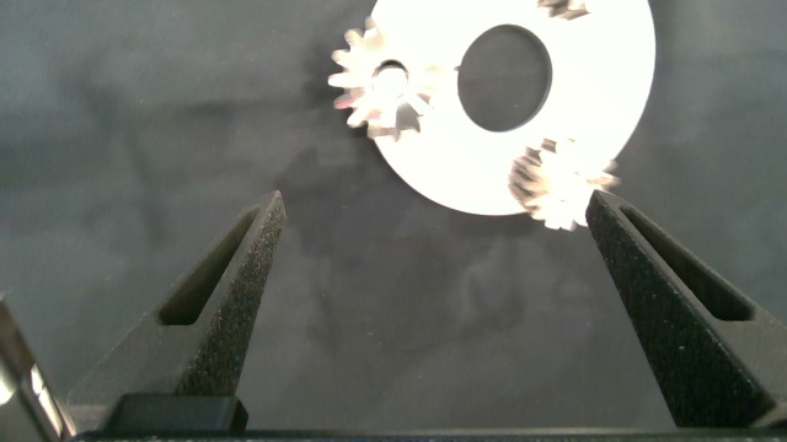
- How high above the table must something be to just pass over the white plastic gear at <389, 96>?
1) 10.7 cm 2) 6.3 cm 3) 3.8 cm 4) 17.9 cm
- 3) 3.8 cm
